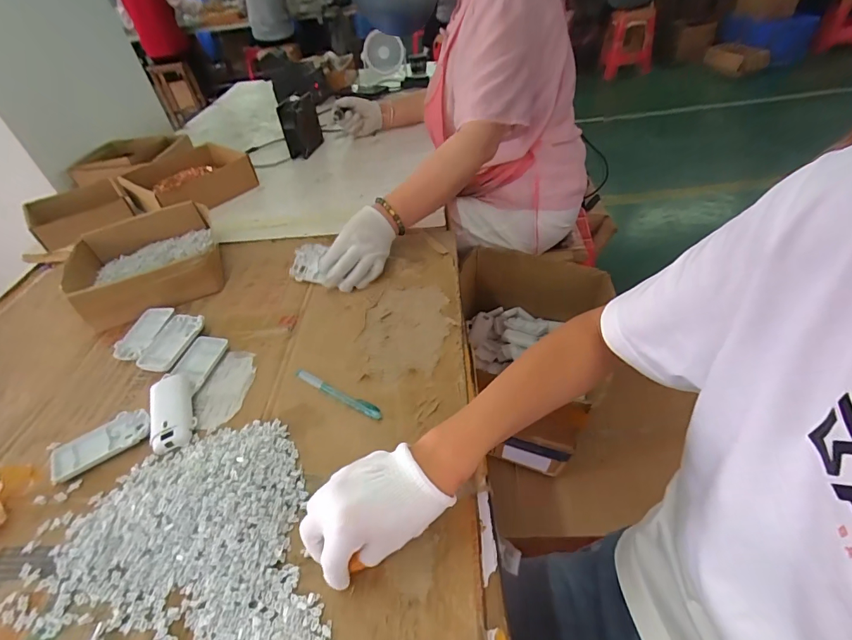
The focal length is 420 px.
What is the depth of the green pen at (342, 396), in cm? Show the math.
Edge pixels: (297, 372), (381, 416)
Actual span parallel to the image plane ≈ 11.2 cm
Apparent span = √((381 - 297)² + (416 - 372)²) = 95 px
Distance = focal length · actual span / apparent span = 420 · 11.2 / 95 = 49.5 cm
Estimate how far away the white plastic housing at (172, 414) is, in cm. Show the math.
Edge pixels: (171, 374), (172, 450)
Actual span parallel to the image plane ≈ 8.7 cm
Apparent span = √((172 - 171)² + (450 - 374)²) = 76 px
Distance = focal length · actual span / apparent span = 420 · 8.7 / 76 = 48.1 cm
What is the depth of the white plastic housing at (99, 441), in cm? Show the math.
Edge pixels: (50, 471), (149, 417)
Actual span parallel to the image plane ≈ 12.6 cm
Apparent span = √((149 - 50)² + (471 - 417)²) = 113 px
Distance = focal length · actual span / apparent span = 420 · 12.6 / 113 = 46.8 cm
